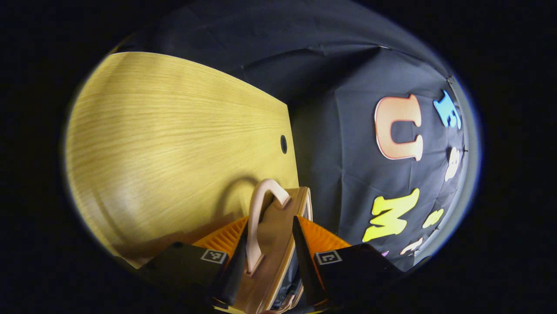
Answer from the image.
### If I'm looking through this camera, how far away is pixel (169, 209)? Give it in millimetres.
67 mm

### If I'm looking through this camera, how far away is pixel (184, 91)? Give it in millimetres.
79 mm

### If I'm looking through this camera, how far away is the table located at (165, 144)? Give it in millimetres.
69 mm

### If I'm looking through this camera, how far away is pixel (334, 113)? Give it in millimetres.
401 mm

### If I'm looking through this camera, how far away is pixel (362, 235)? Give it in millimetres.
495 mm

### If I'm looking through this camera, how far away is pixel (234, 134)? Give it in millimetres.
153 mm

